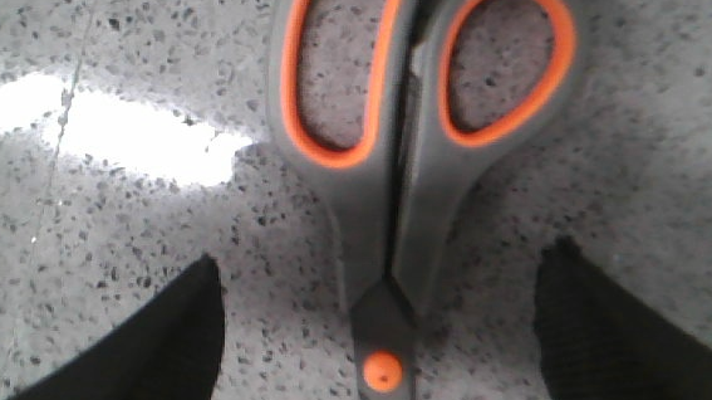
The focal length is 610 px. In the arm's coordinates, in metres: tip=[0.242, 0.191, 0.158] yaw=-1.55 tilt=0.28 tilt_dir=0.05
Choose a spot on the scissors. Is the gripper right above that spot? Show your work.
Scissors: pixel (357, 209)
Spot straight below the gripper: (389, 242)
Gap right in the image ≈ -0.008 m
Gap up in the image ≈ 0.009 m
Image right, in the arm's axes = (cos(yaw), sin(yaw)) = (cos(-1.55), sin(-1.55)) = (0.021, -1.000)
Image up, in the arm's axes = (-sin(yaw), cos(yaw)) = (1.000, 0.021)
Move = gap right · image right + gap up · image up = -0.008 · (0.021, -1.000) + 0.009 · (1.000, 0.021) = (0.009, 0.008) m
Goal = tip + move = (0.242, 0.191) + (0.009, 0.008) = (0.251, 0.199) m
Distance to move = √(0.009² + 0.008²) = 0.012 m
Lined up (within 0.02 m)? 0.012 < 0.02, so yes
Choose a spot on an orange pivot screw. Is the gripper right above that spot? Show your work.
Orange pivot screw: pixel (382, 371)
Spot straight below the gripper: (389, 242)
Gap right in the image ≈ -0.003 m
Gap up in the image ≈ -0.033 m
Image right, in the arm's axes = (cos(yaw), sin(yaw)) = (cos(-1.55), sin(-1.55)) = (0.021, -1.000)
Image up, in the arm's axes = (-sin(yaw), cos(yaw)) = (1.000, 0.021)
Move = gap right · image right + gap up · image up = -0.003 · (0.021, -1.000) + (-0.033) · (1.000, 0.021) = (-0.033, 0.002) m
Goal = tip + move = (0.242, 0.191) + (-0.033, 0.002) = (0.209, 0.193) m
Distance to move = √((-0.033)² + 0.002²) = 0.033 m
Lined up (within 0.02 m)? 0.033 ≥ 0.02, so no
